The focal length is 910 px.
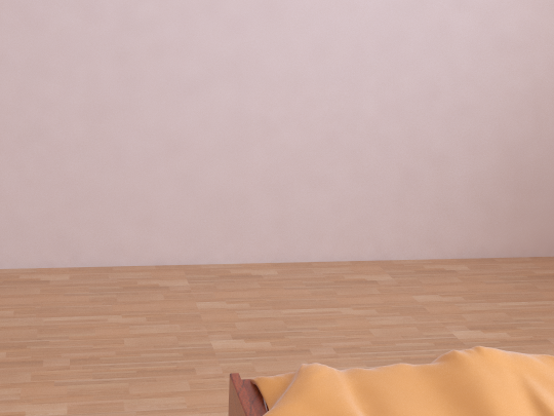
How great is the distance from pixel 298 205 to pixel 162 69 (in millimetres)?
781

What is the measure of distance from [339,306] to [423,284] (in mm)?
462

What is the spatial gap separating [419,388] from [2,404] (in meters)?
1.17

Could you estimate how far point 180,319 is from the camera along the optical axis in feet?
10.1

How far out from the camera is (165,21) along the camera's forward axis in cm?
344

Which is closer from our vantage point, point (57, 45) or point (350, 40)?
point (57, 45)

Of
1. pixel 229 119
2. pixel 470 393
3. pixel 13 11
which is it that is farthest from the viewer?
pixel 229 119

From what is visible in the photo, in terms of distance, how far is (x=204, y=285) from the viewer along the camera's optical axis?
3.44 metres

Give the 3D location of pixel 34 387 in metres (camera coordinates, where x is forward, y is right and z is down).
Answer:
(2.51, -0.67, 0.50)

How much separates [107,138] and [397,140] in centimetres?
118

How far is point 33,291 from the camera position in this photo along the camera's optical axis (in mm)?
3286

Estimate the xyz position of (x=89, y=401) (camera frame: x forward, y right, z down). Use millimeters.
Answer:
(2440, -504, 518)

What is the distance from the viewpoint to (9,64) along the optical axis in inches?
132

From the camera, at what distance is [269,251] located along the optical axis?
3744 mm

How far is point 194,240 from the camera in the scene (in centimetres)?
366

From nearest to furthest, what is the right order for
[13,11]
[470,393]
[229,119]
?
[470,393] → [13,11] → [229,119]

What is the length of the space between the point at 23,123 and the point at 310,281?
4.10 ft

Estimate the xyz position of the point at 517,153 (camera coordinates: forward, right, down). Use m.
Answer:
(3.88, 1.02, -0.23)

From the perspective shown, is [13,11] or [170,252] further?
[170,252]

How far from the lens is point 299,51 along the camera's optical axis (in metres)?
3.58

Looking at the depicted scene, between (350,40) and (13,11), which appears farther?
(350,40)

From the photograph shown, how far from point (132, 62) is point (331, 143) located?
2.83 ft

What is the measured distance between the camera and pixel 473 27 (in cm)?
371
